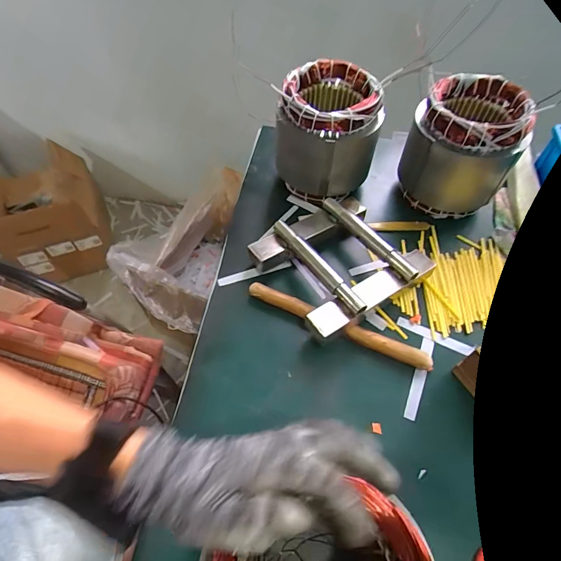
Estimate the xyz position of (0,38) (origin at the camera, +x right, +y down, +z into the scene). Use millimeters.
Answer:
(-904, -782, 1193)

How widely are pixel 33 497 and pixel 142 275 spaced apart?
1.880 ft

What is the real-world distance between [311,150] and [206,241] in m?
0.802

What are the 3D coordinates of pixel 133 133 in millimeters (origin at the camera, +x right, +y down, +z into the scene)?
(-530, -533, 1334)

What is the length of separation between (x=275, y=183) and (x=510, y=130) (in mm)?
341

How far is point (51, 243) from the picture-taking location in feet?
3.888

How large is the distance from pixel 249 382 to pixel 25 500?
253 mm

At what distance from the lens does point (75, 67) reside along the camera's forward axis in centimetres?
124.8

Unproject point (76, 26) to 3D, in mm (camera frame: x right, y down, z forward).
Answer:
(-632, -787, 1142)

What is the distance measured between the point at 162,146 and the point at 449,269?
1.149 meters

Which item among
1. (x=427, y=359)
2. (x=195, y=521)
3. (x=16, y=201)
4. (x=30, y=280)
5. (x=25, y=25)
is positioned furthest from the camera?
(x=16, y=201)

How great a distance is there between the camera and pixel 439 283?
52.5cm

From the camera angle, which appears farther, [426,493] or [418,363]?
[418,363]

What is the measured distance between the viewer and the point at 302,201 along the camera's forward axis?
2.033 ft

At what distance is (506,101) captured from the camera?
1.745 ft

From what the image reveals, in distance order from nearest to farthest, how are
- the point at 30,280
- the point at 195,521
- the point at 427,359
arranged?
the point at 195,521 < the point at 427,359 < the point at 30,280

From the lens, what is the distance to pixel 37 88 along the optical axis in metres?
1.292

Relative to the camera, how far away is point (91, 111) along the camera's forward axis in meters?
1.319

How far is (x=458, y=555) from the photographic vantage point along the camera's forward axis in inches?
13.98

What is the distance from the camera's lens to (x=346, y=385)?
453mm

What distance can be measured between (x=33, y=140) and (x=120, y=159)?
299 millimetres

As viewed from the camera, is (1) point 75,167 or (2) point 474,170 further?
(1) point 75,167

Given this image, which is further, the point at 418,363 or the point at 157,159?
the point at 157,159
